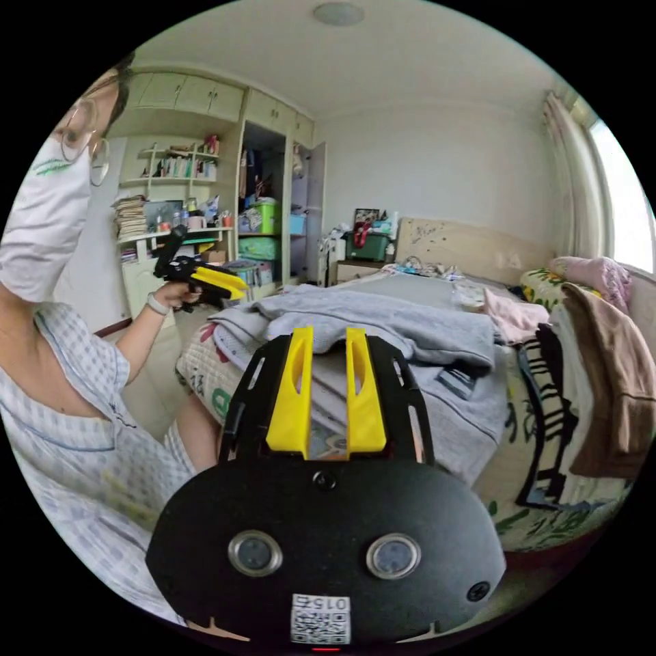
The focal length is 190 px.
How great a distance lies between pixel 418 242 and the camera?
221.1 centimetres

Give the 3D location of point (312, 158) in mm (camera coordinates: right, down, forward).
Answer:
(-228, -2839, 2441)

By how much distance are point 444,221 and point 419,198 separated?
1.518 feet

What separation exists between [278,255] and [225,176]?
1375mm

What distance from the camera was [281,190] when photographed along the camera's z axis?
2290mm

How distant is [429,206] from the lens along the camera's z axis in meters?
2.043

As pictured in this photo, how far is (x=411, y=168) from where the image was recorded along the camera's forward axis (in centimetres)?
194.1

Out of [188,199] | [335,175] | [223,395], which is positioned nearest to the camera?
[223,395]

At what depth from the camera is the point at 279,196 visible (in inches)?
92.27

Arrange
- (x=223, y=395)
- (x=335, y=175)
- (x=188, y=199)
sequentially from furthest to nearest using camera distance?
(x=335, y=175)
(x=188, y=199)
(x=223, y=395)

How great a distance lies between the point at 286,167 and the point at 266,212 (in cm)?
73.7

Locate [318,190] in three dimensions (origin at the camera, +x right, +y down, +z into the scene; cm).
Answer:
(-13.2, -223.6, 262.9)

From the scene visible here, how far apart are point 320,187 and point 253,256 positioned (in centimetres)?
156.5

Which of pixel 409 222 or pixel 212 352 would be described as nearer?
pixel 212 352

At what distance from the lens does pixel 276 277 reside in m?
2.911

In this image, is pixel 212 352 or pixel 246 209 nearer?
pixel 212 352

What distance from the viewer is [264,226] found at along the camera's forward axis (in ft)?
7.875

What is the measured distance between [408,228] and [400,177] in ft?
2.587

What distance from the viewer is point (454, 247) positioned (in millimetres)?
2013

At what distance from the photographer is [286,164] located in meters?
2.080

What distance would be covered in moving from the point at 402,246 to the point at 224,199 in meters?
2.422

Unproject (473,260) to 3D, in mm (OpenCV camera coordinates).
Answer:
(1872, -890, 1933)

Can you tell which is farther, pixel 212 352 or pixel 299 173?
pixel 299 173
